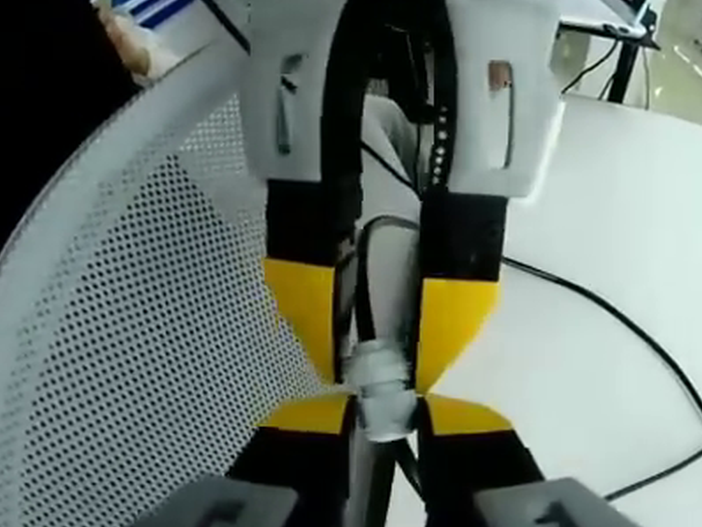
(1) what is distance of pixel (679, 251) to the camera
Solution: Maybe 29.3 cm.
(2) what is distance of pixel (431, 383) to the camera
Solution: Maybe 10.9 cm.
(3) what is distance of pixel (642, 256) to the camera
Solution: Maybe 29.9 cm.
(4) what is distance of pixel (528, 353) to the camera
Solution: Maybe 27.1 cm.
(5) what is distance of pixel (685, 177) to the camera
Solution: Maybe 34.9 cm.
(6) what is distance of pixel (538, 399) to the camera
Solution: Maybe 24.8 cm.
